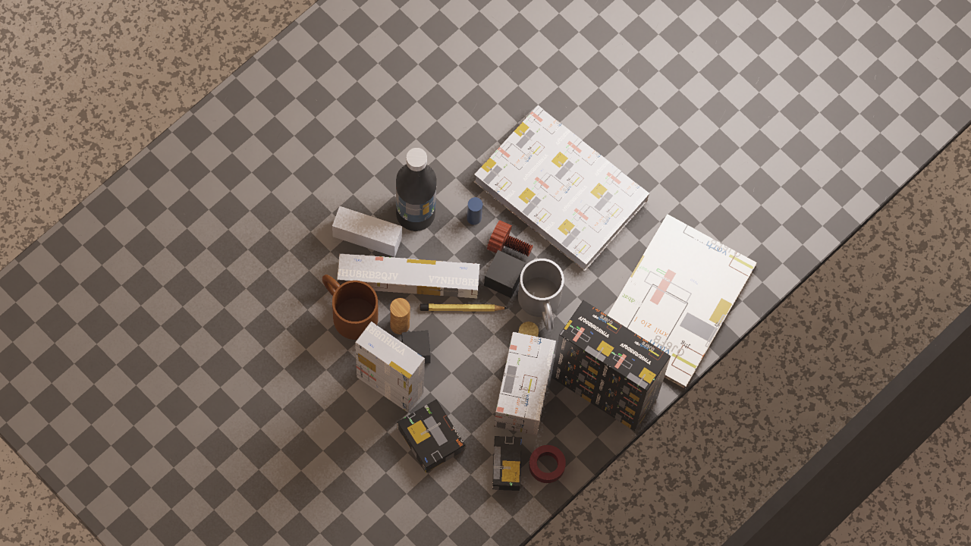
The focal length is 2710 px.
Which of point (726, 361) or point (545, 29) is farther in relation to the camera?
point (726, 361)

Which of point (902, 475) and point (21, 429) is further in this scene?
point (902, 475)

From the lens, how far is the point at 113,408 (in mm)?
4025

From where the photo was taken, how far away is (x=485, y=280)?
160.72 inches

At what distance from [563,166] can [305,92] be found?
419 millimetres

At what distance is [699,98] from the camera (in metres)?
4.217

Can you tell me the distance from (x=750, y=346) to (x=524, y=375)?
0.929 m

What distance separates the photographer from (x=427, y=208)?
405.2cm

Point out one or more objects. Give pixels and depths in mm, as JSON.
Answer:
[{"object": "box", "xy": [410, 275], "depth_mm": 4067}]

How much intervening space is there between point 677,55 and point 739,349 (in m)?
0.756

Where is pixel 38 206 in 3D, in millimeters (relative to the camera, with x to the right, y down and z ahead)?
(-801, -119, 4855)

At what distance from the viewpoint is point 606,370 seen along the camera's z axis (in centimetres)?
387.1

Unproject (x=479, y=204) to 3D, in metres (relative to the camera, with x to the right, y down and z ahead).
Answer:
(-0.010, -0.103, 4.085)

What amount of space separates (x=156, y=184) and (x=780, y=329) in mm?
1255

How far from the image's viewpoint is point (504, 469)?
13.075ft

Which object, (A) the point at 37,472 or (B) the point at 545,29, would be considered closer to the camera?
(A) the point at 37,472

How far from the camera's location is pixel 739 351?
15.772 ft

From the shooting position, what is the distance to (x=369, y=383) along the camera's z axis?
13.232 feet
